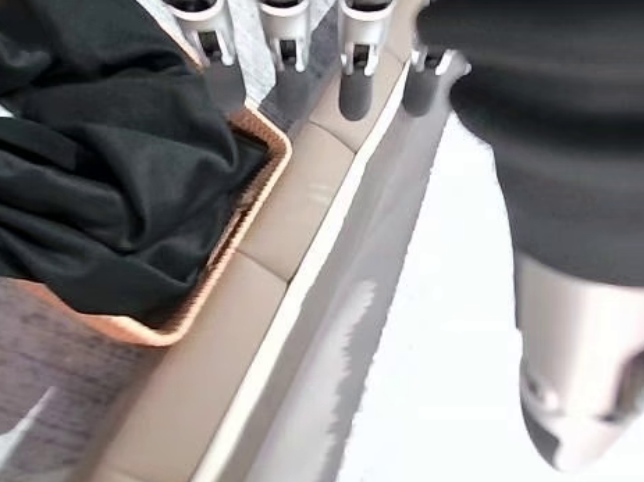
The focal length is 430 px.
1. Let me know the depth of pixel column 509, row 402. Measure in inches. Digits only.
16.5
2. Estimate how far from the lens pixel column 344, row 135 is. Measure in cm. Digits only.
67.0
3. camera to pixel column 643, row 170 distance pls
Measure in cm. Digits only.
6.2
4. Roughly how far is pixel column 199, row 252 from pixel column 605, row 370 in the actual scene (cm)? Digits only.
45.9
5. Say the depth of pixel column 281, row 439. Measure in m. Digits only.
0.436
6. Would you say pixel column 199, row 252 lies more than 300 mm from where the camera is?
Yep
